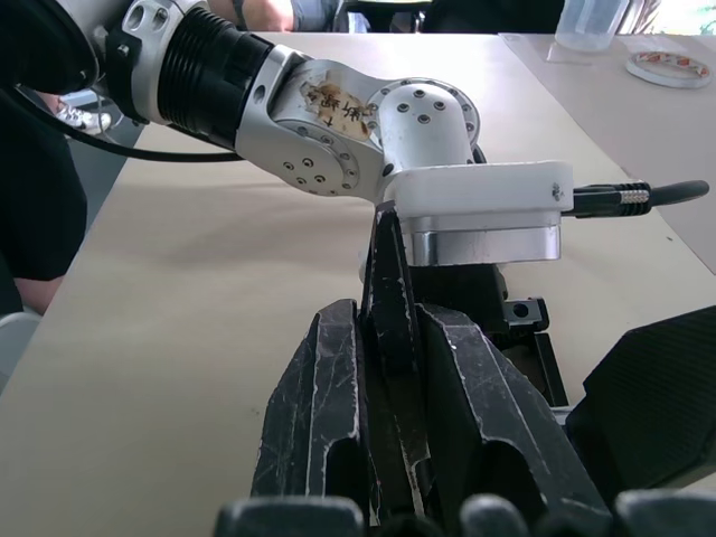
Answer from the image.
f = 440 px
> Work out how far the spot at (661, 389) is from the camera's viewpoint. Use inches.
4.1 inches
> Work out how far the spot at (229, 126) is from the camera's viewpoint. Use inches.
8.3 inches
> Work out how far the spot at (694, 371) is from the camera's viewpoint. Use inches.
3.8 inches
